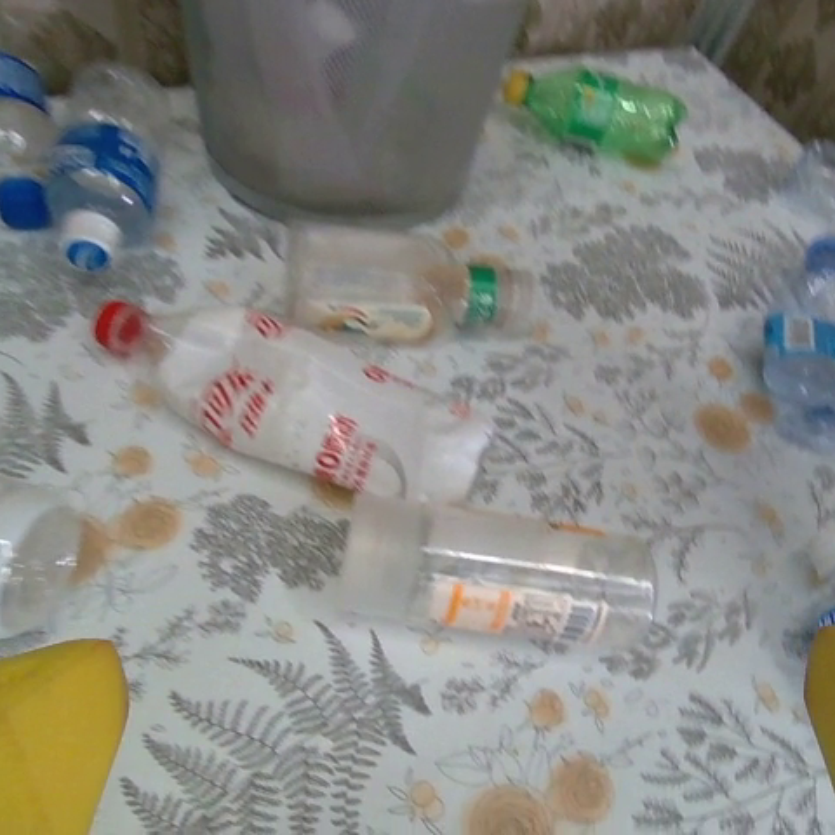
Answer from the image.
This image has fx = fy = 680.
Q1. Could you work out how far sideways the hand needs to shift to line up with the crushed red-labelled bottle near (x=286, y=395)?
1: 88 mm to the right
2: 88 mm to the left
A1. 2

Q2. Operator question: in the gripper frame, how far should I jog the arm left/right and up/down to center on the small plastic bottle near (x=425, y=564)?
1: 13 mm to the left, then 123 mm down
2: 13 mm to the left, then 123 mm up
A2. 1

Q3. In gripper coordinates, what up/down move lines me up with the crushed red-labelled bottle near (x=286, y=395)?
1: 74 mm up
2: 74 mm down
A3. 2

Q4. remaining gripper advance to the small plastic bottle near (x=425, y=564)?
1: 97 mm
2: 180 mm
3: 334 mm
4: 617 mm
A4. 2

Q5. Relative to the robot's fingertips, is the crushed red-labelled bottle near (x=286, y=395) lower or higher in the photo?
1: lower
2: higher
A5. 2

